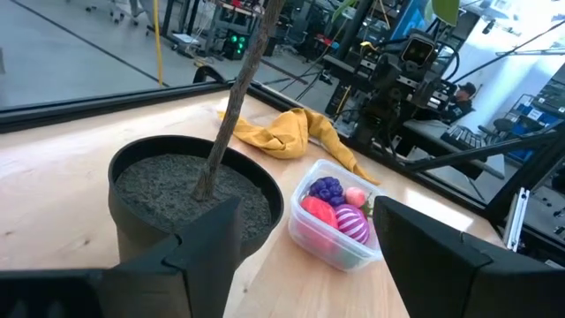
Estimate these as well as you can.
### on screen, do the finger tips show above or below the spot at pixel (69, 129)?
Below.

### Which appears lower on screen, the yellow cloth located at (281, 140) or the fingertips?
The fingertips.

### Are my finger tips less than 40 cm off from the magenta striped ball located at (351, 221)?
Yes.

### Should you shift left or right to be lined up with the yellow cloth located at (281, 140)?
Left.

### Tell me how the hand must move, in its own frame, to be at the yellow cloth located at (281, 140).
Left: 1.8 cm, then down: 8.5 cm, then forward: 40.8 cm.

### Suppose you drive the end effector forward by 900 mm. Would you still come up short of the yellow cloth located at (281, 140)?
No.

